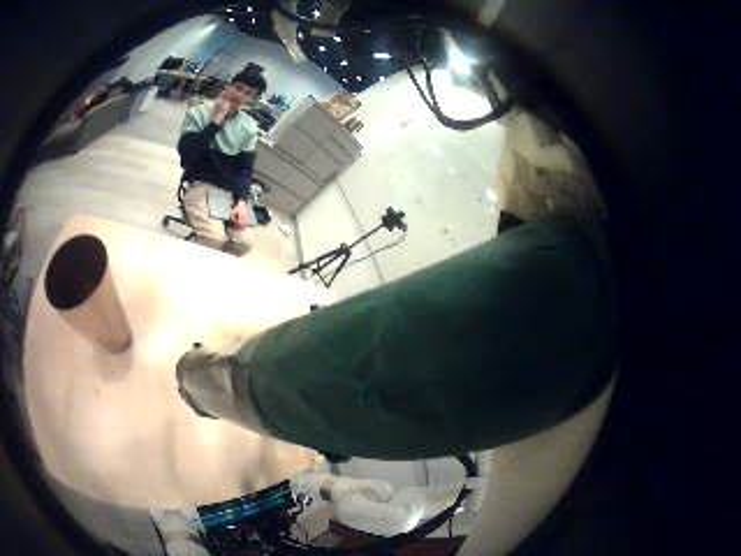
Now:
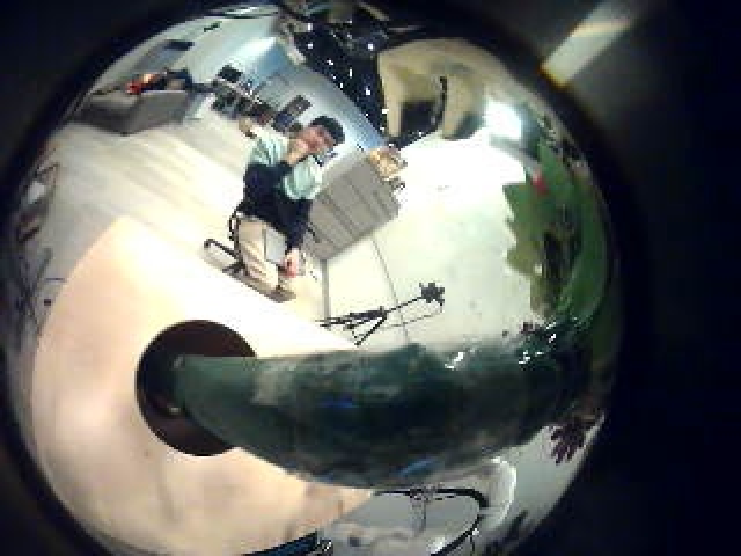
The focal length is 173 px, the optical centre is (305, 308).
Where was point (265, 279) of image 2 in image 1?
[212, 235]
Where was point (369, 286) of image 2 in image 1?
[338, 229]
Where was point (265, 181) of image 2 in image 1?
[196, 146]
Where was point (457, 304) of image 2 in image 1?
[426, 231]
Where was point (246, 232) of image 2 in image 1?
[190, 197]
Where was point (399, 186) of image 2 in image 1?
[357, 127]
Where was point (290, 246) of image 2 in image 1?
[237, 200]
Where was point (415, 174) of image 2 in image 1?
[374, 115]
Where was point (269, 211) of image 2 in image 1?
[211, 173]
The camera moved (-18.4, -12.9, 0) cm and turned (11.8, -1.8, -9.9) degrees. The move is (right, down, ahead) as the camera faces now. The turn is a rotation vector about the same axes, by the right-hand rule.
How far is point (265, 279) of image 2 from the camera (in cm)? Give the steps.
In image 1: (212, 235)
Lens distortion: too large to triangulate
Depth ≈ 81.1 cm
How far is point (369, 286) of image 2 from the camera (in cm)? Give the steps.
In image 1: (338, 229)
Lens distortion: small
Corrected for the turn = (338, 229) rotated by (-11.8, 1.8, 9.9) degrees = (351, 275)
Parallax in x = 351 - 369 = -18 px
Pixels from centre = 351 - 305 = 46 px
Depth = (focal length * move right - pixels from centre * move ahead) / parallax = (173 * (-18.4) - 46 * 0) / (-18) = (-3183.2 - 0) / (-18) = -3183.2 / (-18) = 176.8 cm
